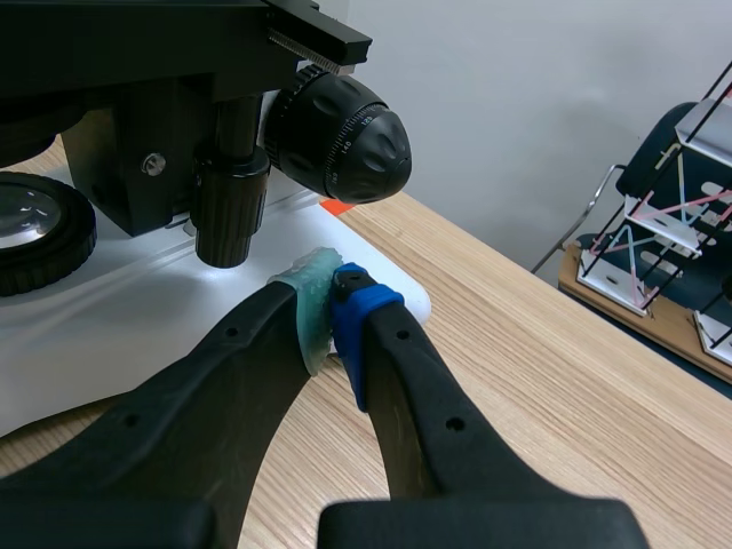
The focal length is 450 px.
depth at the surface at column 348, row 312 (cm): 11
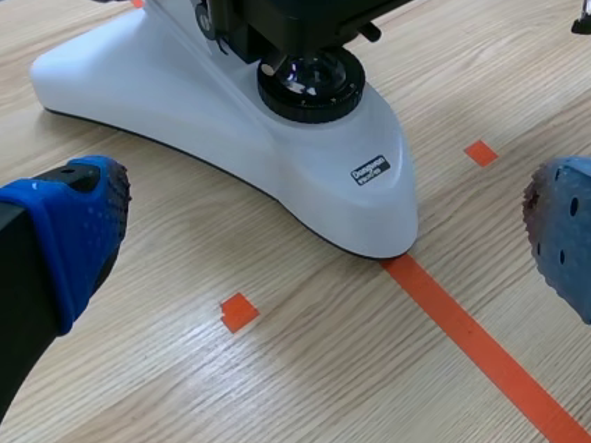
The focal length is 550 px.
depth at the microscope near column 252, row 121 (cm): 33
